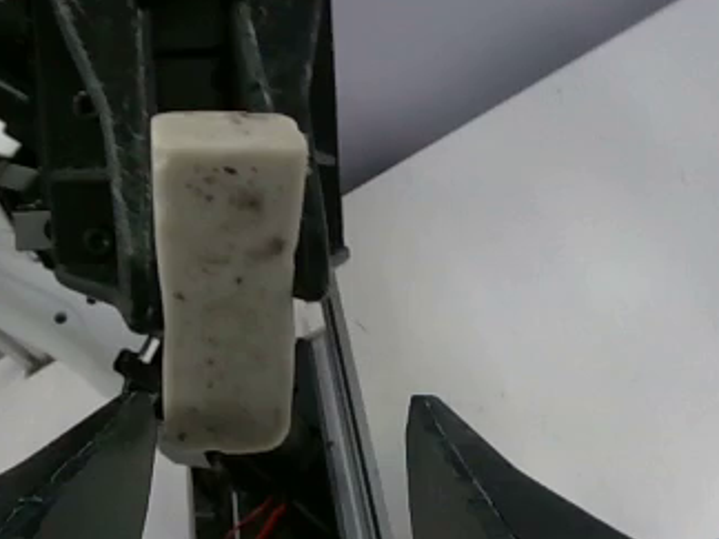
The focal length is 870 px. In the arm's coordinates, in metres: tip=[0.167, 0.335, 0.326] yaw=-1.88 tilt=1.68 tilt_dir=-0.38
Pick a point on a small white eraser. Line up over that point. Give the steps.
Small white eraser: pixel (229, 169)
Spot straight below the gripper: (275, 413)
Error right in the picture ≈ 0.022 m, after correcting for the viewing angle (in raw pixels, the point is left of the landing spot)
Error up in the picture ≈ 0.001 m
Picture right, in the arm's axes = (cos(yaw), sin(yaw)) = (cos(-1.88), sin(-1.88)) = (-0.304, -0.953)
Picture up, in the arm's axes = (-sin(yaw), cos(yaw)) = (0.953, -0.304)
Move = error right · picture right + error up · picture up = 0.022 · (-0.304, -0.953) + 0.001 · (0.953, -0.304) = (-0.006, -0.021) m
Goal = tip + move = (0.167, 0.335) + (-0.006, -0.021) = (0.161, 0.314) m
Distance to move = √((-0.006)² + (-0.021)²) = 0.022 m
Lined up before the move (within 0.02 m)? 0.022 ≥ 0.02, so no
